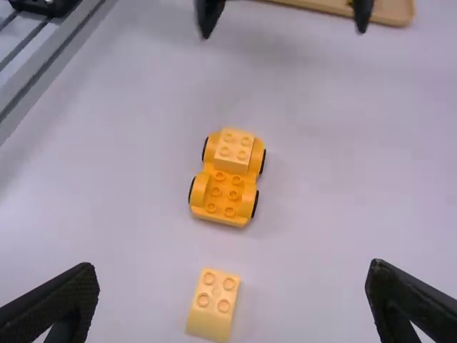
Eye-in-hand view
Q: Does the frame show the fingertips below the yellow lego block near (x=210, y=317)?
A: No.
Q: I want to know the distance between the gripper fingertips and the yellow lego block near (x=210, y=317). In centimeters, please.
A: The fingertips are 12.8 centimeters from the yellow lego block near (x=210, y=317).
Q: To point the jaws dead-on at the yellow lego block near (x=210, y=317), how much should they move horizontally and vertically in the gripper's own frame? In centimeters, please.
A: The in-plane displacement from the gripper axis to the yellow lego block near (x=210, y=317) amounts to 1.5 centimeters to the left and 10.9 centimeters down.
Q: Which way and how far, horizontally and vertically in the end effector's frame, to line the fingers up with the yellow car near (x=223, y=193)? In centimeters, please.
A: Aligning the claw with the yellow car near (x=223, y=193) in the gripper frame takes 0.7 centimeters to the left and 5.3 centimeters down.
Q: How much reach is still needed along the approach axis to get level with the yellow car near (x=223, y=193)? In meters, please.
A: About 0.151 meters, forward only.
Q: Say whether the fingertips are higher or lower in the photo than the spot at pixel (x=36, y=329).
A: The fingertips are higher in the photo.
